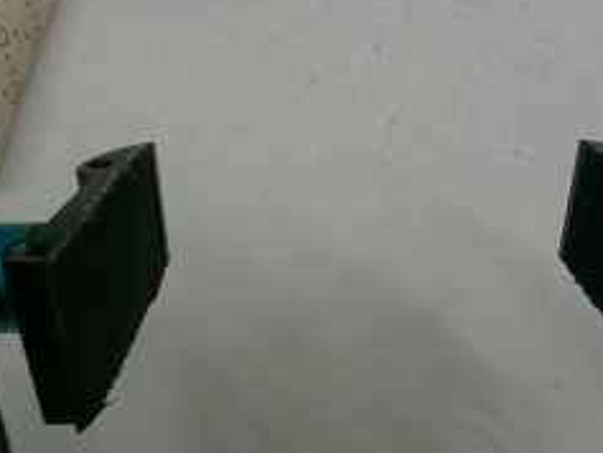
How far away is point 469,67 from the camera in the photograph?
0.583 feet

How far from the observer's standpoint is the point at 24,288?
0.229 ft

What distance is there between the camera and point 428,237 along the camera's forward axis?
14.2 centimetres

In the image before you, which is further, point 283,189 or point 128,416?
point 283,189

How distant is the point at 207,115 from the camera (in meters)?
0.164

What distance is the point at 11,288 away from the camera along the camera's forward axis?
0.230 feet

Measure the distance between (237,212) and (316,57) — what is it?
65 mm

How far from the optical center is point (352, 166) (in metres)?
0.154

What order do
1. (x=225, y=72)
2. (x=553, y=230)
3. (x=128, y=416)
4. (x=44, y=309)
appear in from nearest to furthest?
(x=44, y=309), (x=128, y=416), (x=553, y=230), (x=225, y=72)

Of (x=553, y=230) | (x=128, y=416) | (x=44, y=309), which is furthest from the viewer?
(x=553, y=230)

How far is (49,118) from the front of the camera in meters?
0.162

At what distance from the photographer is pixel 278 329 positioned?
12.8cm

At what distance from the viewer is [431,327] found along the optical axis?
12.9 centimetres

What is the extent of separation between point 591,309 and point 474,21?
0.110 meters

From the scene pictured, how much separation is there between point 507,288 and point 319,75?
0.087 m

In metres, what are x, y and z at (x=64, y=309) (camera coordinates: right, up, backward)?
(-0.030, -0.011, -0.073)

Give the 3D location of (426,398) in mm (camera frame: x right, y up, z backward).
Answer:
(27, -37, -120)

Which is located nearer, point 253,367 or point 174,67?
point 253,367

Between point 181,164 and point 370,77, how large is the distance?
66mm

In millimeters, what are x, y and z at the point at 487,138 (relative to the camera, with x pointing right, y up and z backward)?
(55, 26, -161)

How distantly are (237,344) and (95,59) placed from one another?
0.350 ft

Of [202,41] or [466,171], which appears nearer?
[466,171]

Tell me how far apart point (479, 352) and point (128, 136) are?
0.110 metres
